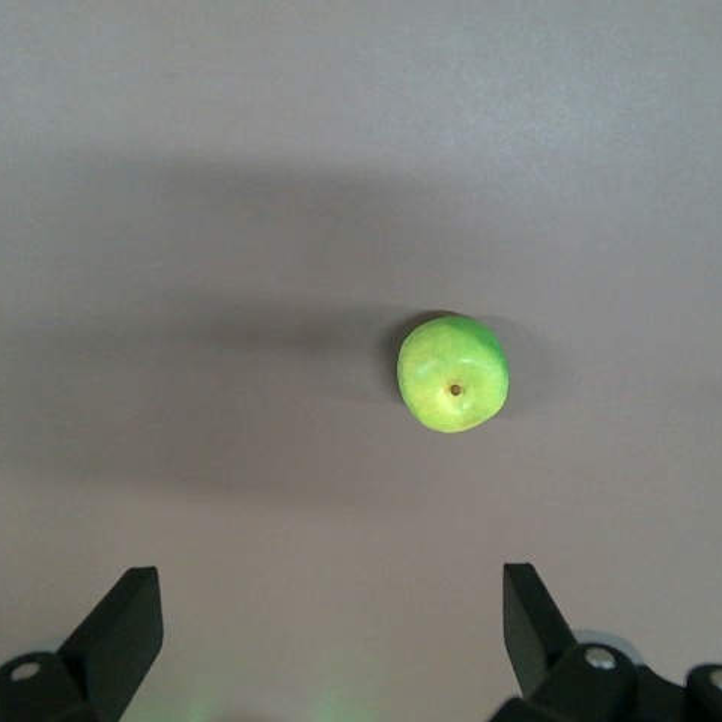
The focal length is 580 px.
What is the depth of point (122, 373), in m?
0.487
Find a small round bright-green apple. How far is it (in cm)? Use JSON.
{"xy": [452, 364], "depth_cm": 39.4}
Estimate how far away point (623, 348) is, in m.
0.445
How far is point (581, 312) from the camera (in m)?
0.438
